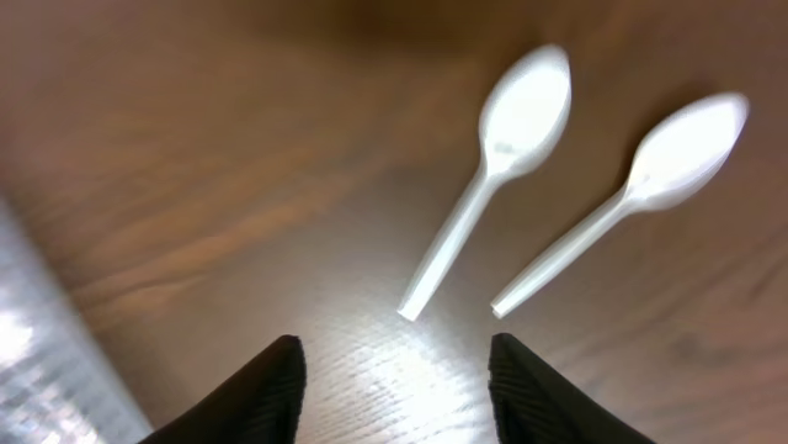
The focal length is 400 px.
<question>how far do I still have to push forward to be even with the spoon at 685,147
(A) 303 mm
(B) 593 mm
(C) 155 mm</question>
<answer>C</answer>
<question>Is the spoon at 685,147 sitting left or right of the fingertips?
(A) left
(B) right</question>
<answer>B</answer>
